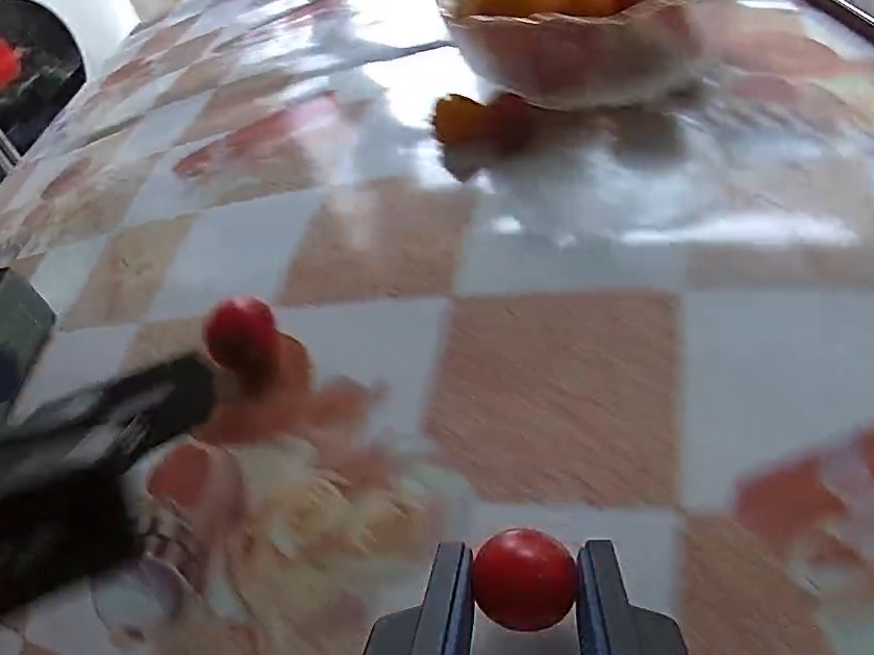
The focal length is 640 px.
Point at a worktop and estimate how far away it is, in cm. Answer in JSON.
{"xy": [798, 359], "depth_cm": 15.1}
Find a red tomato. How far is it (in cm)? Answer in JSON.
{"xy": [524, 580], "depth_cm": 11.2}
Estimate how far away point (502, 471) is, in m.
0.153
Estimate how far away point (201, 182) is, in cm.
26.6
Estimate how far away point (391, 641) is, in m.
0.089
